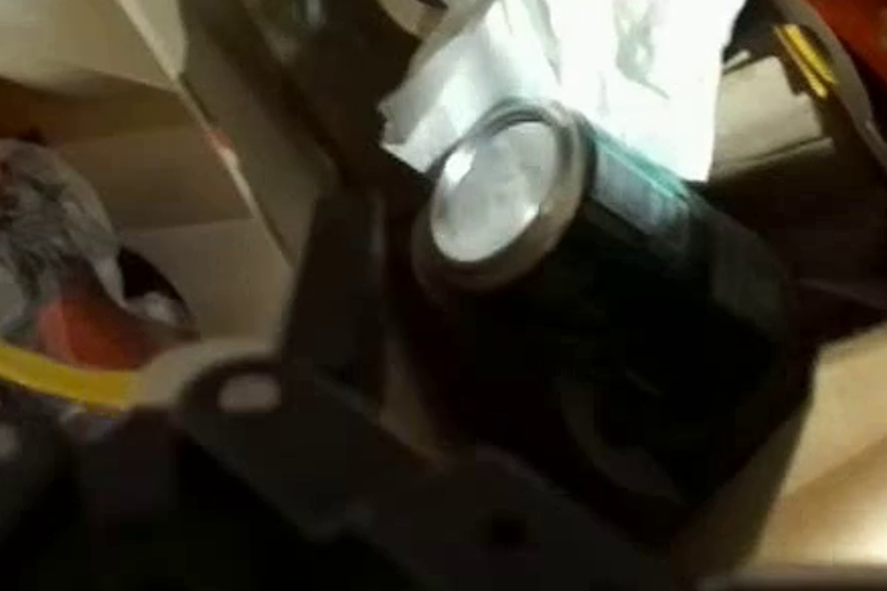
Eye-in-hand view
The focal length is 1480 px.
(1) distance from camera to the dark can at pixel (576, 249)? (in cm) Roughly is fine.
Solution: Roughly 38 centimeters from the viewpoint.
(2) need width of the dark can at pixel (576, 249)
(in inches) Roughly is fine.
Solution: Around 2 inches, I'd say.
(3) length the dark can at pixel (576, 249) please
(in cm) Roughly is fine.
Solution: It's about 11 centimeters long.
